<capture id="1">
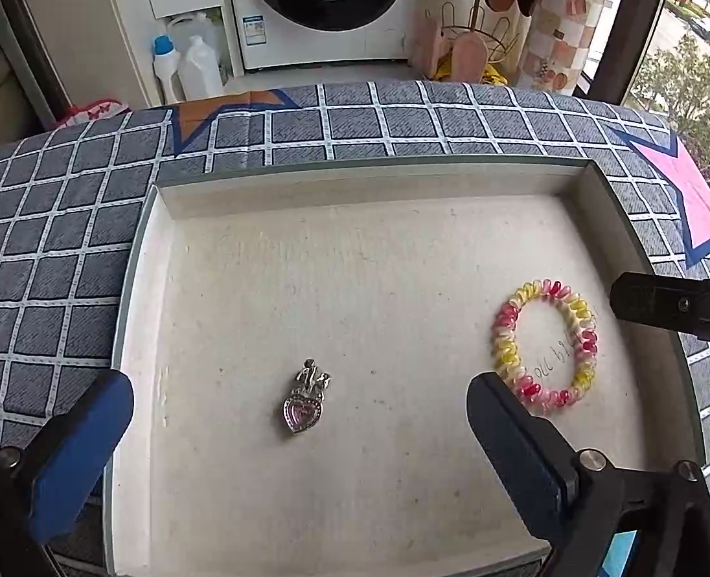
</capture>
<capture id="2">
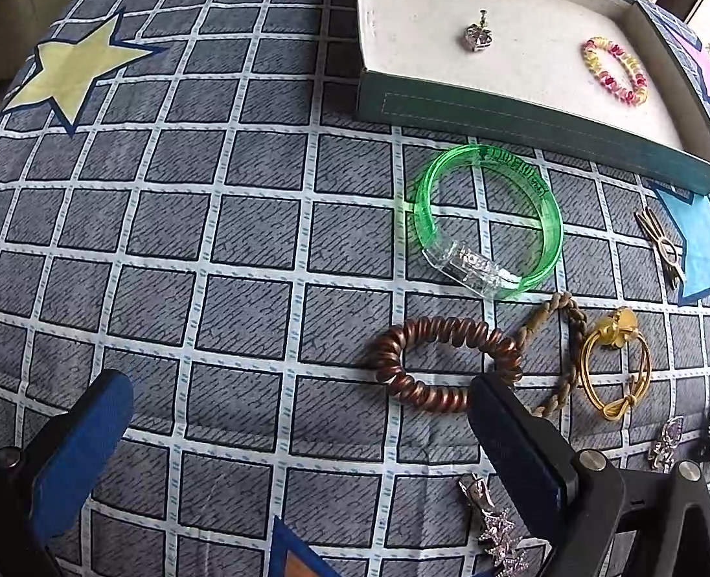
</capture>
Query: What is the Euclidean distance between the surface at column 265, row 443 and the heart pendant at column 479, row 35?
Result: About 27.0 centimetres
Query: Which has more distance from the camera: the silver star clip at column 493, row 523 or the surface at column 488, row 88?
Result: The surface at column 488, row 88
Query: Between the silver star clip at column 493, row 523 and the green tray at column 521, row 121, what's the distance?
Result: About 19.4 centimetres
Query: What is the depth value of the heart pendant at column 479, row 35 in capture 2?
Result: About 22.1 centimetres
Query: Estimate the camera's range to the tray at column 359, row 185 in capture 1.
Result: About 23.3 centimetres
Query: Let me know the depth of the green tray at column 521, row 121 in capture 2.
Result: About 18.6 centimetres
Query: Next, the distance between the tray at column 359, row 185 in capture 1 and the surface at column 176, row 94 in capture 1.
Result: About 112.1 centimetres
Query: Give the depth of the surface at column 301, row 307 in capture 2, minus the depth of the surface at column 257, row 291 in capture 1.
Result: -4.4 centimetres
